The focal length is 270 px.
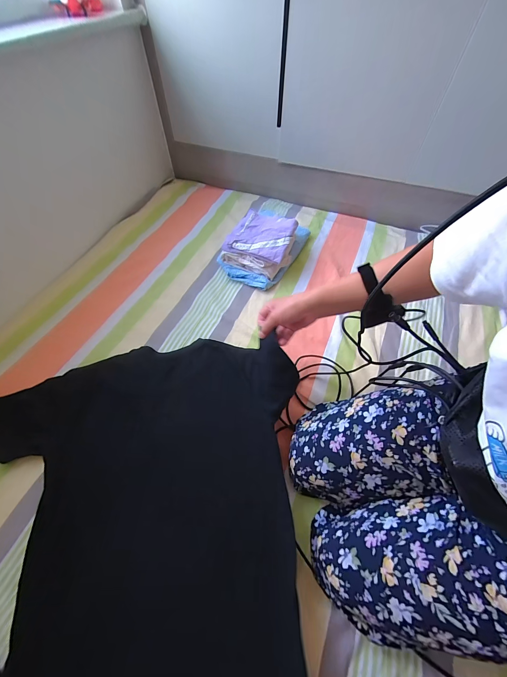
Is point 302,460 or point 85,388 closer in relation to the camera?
point 302,460

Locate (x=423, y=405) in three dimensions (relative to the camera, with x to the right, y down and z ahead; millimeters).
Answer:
(277, 109, 436)

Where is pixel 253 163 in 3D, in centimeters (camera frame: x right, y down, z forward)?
(0.1, -68.6, 105.1)

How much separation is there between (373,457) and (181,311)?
0.59m

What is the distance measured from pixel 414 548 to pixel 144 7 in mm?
1383

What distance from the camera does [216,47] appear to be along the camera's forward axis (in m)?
0.66

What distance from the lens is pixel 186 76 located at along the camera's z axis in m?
0.83

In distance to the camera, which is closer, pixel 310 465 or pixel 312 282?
pixel 310 465

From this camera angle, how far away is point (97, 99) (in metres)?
0.84

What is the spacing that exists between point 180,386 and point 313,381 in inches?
12.51

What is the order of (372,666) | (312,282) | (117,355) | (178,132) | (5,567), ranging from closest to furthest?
(372,666), (5,567), (117,355), (312,282), (178,132)

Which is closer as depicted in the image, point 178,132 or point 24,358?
point 24,358

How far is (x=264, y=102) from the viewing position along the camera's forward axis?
824 millimetres

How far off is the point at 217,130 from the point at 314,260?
658 millimetres

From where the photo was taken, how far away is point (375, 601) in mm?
356

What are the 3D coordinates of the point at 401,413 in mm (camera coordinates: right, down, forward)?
(244, 123, 439)

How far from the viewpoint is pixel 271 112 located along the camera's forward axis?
852mm

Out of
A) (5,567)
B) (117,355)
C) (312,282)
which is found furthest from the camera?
(312,282)

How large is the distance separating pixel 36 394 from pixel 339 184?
110.4 centimetres

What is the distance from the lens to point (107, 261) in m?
1.00

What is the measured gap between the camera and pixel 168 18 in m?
0.69

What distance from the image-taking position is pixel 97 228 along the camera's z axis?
119.1 cm

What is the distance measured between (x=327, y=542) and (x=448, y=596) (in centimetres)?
15.4
